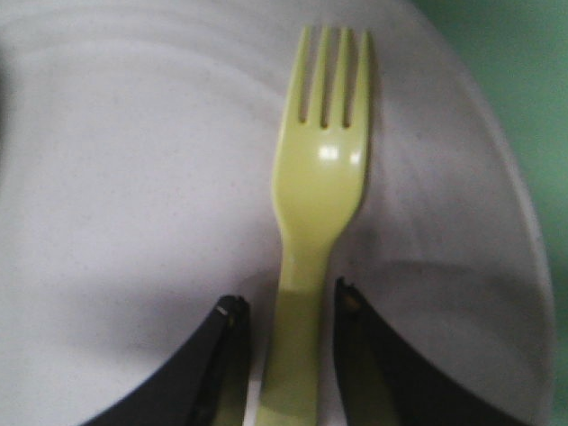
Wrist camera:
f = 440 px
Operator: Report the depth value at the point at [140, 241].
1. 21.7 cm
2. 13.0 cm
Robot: 2
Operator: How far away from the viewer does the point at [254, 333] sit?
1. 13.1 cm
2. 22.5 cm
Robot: 1
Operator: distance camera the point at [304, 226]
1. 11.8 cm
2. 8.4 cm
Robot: 1
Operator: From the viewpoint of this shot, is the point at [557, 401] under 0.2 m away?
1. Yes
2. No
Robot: 1
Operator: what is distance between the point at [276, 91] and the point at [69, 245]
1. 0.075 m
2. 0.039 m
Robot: 1
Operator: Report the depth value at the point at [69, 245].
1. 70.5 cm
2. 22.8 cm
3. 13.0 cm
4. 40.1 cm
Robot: 3
